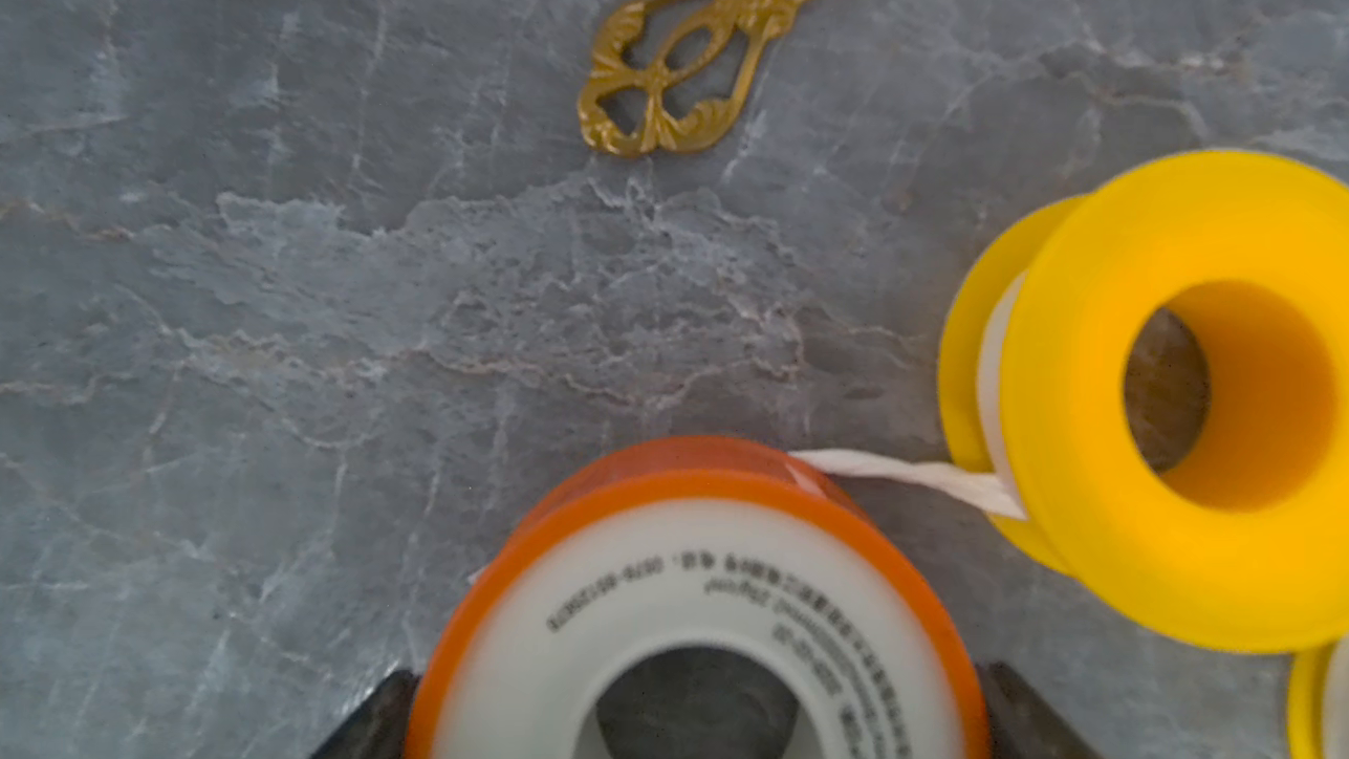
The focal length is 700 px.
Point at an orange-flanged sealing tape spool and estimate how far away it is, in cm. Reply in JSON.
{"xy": [696, 543], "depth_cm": 8.2}
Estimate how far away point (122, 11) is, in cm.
11.6
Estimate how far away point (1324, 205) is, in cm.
8.9
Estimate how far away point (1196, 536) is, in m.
0.087
